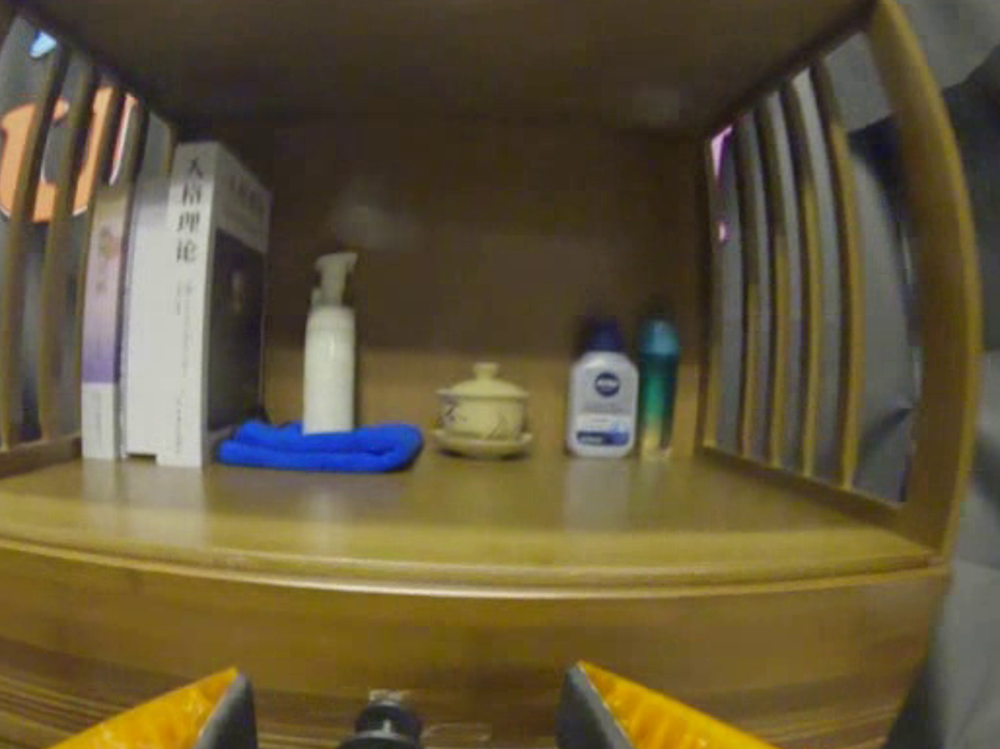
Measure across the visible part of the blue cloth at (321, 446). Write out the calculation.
True size: about 16.2 cm
Endpoints: (220, 444), (419, 449)
Apparent size = sqrt((419 - 220)^2 + (449 - 444)^2) = 199 px
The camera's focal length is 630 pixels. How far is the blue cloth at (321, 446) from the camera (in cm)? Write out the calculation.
Depth = focal length * true size / apparent size = 630 * 16.2 / 199 = 51.3 cm
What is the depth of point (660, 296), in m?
0.607
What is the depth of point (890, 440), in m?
0.805
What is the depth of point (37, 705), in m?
0.249
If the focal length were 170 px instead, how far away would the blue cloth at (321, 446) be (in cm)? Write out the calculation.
Depth = focal length * true size / apparent size = 170 * 16.2 / 199 = 13.8 cm
